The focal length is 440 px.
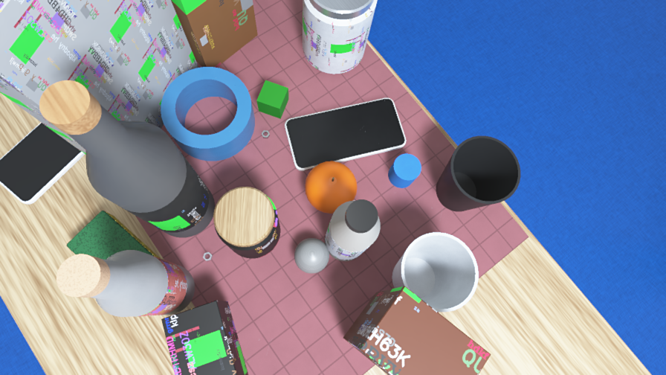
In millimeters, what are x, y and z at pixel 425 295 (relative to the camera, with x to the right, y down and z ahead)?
(116, 134, 555)

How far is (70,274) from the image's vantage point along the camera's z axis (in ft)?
1.037

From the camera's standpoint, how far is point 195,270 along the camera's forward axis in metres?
0.547

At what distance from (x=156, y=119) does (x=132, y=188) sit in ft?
0.756

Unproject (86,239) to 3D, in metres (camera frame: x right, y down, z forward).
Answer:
(-0.287, 0.060, 0.518)

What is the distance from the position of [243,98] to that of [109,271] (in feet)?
0.953

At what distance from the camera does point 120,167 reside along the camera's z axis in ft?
1.127

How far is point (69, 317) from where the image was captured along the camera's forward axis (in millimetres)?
523

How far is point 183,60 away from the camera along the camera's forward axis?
1.866 feet

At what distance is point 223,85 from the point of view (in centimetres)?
56.9

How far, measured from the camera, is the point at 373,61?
25.26 inches

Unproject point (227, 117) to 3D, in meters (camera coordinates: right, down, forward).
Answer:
(-0.143, -0.094, 0.602)

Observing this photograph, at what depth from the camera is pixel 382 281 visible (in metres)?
0.560

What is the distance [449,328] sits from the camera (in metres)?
0.396

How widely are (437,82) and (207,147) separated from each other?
51.08 inches

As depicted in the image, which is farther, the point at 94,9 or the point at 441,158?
the point at 441,158

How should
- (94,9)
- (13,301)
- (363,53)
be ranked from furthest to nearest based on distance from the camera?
1. (363,53)
2. (13,301)
3. (94,9)

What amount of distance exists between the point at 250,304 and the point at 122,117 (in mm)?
261

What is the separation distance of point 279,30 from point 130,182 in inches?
14.69

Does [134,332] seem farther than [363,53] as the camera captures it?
No

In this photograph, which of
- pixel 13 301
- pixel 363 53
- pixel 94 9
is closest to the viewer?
pixel 94 9

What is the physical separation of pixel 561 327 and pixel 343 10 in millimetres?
471
